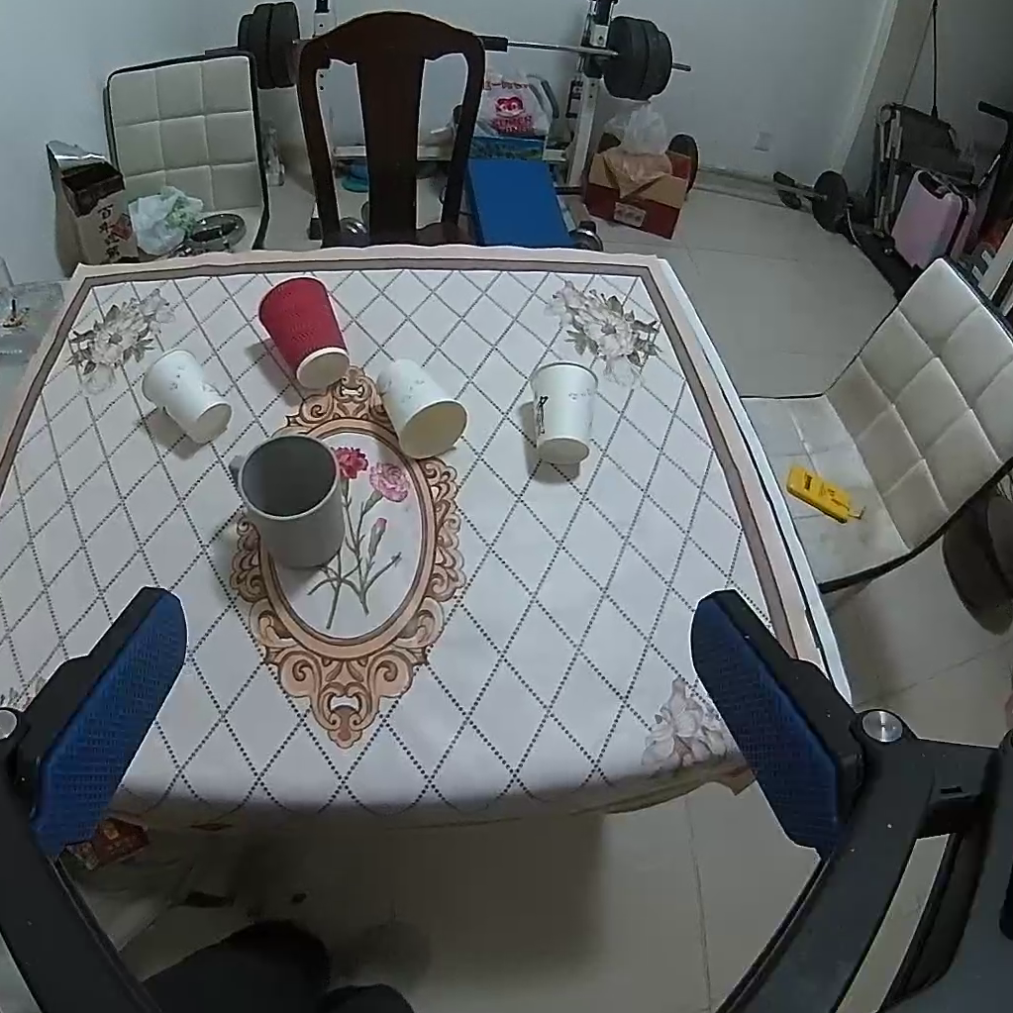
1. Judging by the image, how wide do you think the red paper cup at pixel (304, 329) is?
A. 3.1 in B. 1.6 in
A
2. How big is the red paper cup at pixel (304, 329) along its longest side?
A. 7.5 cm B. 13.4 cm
B
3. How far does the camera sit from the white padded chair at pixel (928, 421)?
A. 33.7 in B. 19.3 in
A
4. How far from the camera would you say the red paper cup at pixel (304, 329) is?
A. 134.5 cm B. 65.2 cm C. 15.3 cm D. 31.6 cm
B
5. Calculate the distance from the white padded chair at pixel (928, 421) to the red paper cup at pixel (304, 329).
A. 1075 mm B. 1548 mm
A
